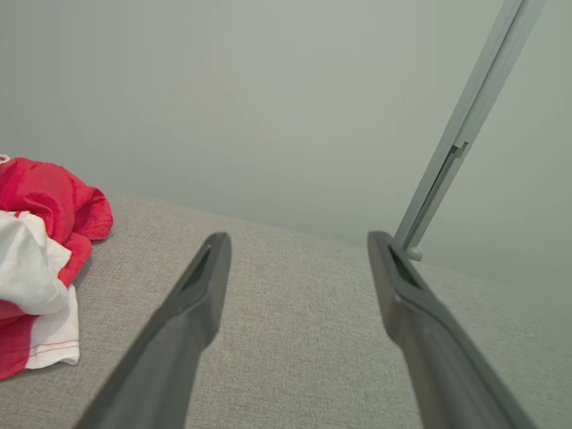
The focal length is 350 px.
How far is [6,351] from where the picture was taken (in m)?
0.208

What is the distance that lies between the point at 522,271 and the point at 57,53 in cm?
107.1

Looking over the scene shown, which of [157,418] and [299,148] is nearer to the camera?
[157,418]

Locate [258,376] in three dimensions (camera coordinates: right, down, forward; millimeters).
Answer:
(-19, 113, 239)

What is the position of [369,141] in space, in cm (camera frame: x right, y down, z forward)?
(16.2, -14.2, 66.2)

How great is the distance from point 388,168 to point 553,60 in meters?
0.356

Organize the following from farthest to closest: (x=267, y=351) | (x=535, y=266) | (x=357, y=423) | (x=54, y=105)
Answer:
1. (x=535, y=266)
2. (x=54, y=105)
3. (x=267, y=351)
4. (x=357, y=423)

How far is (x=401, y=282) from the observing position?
0.264 ft

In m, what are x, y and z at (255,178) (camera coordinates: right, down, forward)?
(-0.061, -0.073, 0.702)

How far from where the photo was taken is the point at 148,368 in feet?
0.214

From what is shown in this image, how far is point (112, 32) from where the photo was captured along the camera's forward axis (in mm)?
596

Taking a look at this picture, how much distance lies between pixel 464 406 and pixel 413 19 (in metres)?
0.658

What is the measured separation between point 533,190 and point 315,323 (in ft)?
2.171

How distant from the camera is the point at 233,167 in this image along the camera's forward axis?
69.4cm

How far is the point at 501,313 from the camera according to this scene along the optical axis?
0.394 metres

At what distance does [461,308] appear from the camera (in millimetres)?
378

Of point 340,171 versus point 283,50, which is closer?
point 283,50

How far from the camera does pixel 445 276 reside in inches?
18.01

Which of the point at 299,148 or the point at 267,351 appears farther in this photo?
the point at 299,148

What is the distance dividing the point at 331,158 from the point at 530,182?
431 mm

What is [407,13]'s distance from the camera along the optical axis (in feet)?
1.853

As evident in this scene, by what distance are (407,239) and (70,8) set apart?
770 millimetres

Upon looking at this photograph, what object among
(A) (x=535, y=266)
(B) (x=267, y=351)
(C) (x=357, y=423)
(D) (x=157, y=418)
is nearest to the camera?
(D) (x=157, y=418)
